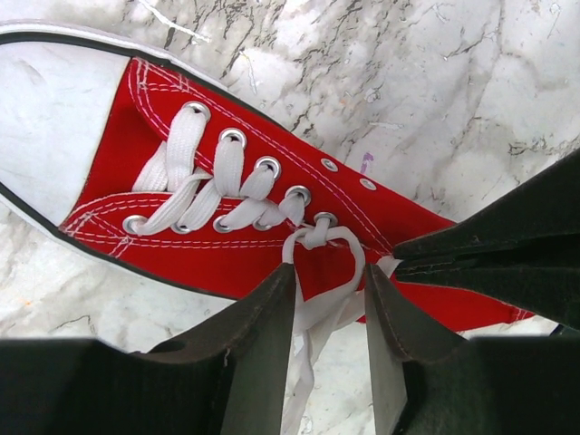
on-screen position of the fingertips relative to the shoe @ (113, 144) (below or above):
Below.
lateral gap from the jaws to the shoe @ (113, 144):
Left by 74 mm.
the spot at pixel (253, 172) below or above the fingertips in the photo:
Above.
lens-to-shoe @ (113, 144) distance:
135 mm.
